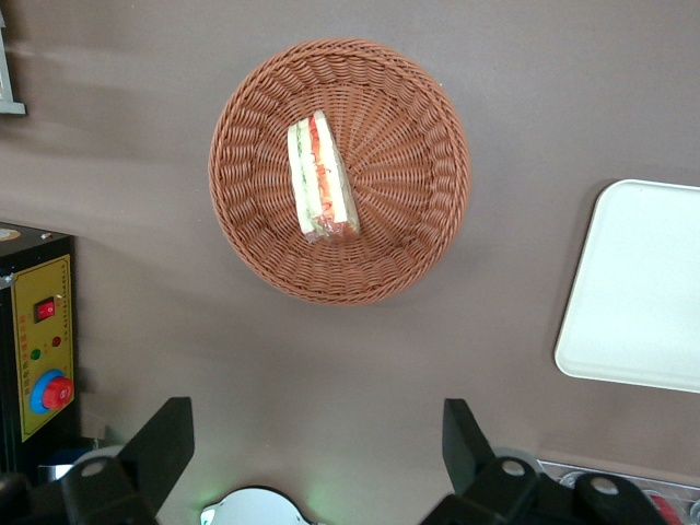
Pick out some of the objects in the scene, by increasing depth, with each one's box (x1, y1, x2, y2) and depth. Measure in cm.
- wrapped sandwich: [288, 110, 360, 242], 41.5 cm
- brown wicker basket: [209, 39, 470, 304], 49.5 cm
- white tray: [556, 179, 700, 393], 55.0 cm
- black yellow control box: [0, 223, 80, 481], 55.6 cm

